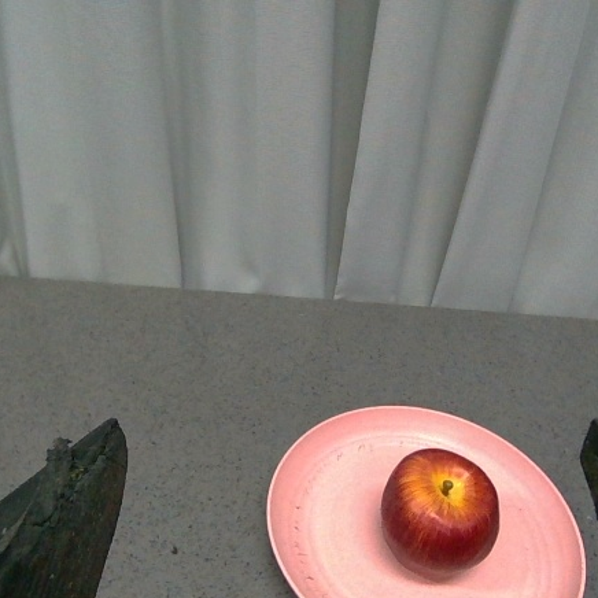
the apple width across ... 7.5 cm
